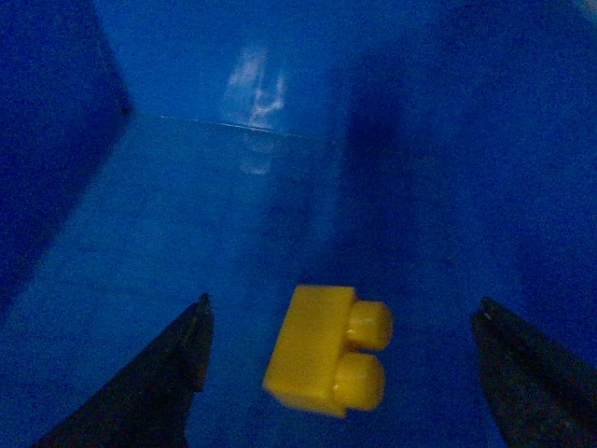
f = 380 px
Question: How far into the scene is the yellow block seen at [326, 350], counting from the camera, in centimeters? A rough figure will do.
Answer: 19 centimeters

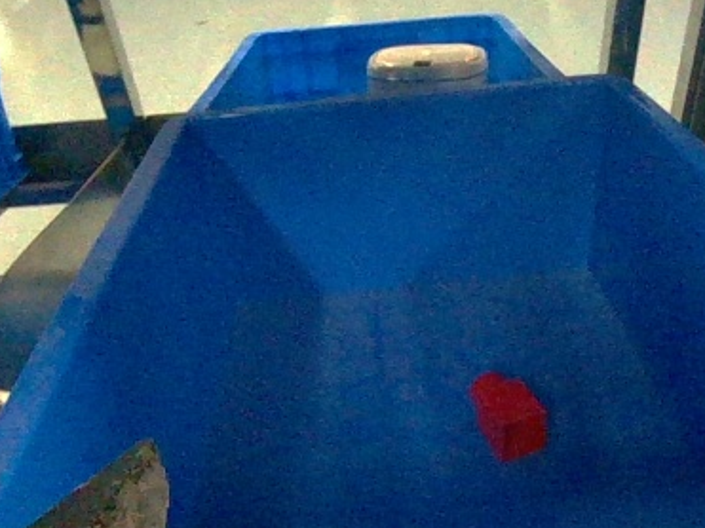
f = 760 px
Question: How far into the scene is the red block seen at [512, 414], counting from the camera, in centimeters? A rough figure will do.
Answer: 47 centimeters

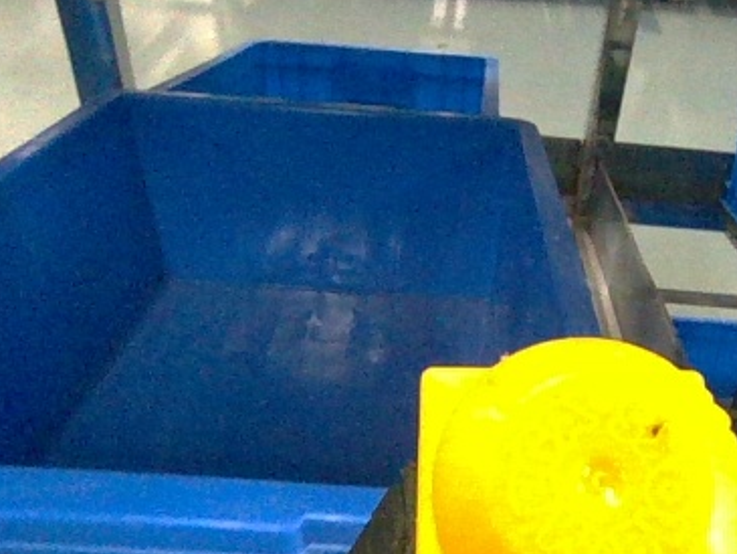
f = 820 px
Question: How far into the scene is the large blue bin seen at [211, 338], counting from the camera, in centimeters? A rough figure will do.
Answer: 69 centimeters

